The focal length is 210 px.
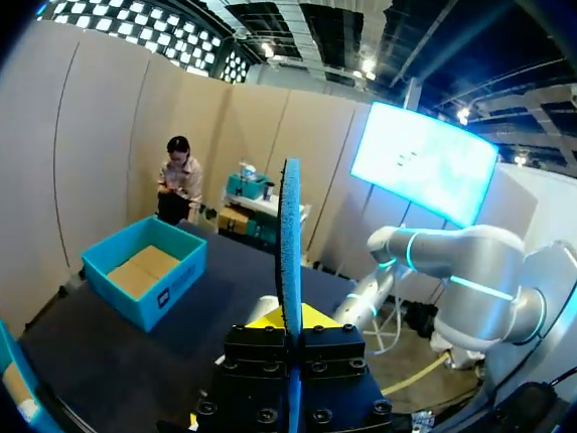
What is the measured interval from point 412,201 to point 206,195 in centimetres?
254.5

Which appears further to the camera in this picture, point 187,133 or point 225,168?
point 225,168

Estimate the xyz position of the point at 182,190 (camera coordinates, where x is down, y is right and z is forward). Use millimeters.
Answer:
(-245, -989, 1812)

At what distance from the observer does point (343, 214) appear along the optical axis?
7.184 feet

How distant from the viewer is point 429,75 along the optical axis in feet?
9.380

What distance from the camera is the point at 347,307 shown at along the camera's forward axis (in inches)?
19.62

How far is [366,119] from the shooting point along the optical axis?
1.880 m

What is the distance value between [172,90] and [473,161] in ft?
8.817

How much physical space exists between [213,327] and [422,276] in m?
2.227

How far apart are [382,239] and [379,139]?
3.855 feet

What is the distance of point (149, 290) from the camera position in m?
0.434

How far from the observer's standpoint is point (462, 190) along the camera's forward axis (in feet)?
3.502

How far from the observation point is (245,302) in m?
0.702

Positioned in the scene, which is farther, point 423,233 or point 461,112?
point 461,112

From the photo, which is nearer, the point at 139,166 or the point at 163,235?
the point at 163,235

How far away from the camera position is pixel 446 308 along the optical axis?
23.3 centimetres

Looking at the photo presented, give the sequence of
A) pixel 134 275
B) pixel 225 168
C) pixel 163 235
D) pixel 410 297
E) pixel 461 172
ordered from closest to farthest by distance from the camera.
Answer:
pixel 134 275 → pixel 163 235 → pixel 461 172 → pixel 410 297 → pixel 225 168

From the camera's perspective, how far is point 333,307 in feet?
2.635

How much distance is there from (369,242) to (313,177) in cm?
169.5

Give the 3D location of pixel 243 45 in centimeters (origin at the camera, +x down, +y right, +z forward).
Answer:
(-506.8, -138.7, 471.0)

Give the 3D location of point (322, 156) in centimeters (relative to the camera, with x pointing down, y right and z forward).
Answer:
(-63.1, 35.6, 216.1)

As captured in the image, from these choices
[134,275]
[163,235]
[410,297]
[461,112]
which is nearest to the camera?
[134,275]

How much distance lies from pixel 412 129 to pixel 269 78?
5.999 metres
